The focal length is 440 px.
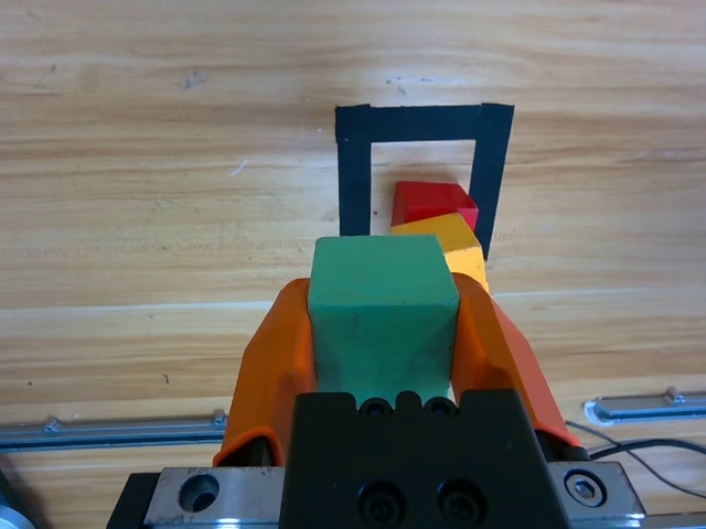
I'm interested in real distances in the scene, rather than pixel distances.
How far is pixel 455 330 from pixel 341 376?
1.41 inches

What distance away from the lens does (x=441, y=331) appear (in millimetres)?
119

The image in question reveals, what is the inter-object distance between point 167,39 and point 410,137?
0.460 feet

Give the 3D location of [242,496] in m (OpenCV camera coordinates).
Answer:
(-0.019, 0.039, 0.073)

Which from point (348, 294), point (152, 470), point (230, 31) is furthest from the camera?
point (152, 470)

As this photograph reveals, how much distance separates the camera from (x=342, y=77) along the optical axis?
23.6 cm

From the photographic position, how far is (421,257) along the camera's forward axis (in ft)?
0.431

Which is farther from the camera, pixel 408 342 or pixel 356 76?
pixel 356 76

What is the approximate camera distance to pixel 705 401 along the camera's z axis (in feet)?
1.240

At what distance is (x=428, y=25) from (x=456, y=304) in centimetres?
17.6

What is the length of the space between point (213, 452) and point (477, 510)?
0.375 metres

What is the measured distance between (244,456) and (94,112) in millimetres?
233

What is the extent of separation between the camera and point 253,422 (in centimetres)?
8.6

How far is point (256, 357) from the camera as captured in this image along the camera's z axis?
0.102 m

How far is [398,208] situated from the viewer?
256 millimetres

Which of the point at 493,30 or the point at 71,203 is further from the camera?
the point at 71,203

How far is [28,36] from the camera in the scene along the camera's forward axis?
0.218 metres

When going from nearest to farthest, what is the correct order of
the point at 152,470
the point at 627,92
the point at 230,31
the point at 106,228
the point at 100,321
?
the point at 230,31 → the point at 627,92 → the point at 106,228 → the point at 100,321 → the point at 152,470

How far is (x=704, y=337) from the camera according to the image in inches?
13.68

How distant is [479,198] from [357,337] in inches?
7.30

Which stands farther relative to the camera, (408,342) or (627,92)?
(627,92)

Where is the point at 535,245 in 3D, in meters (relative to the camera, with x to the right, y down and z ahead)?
(0.125, -0.016, 0.295)

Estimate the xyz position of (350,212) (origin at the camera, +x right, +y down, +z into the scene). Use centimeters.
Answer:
(-0.1, -3.5, 27.6)
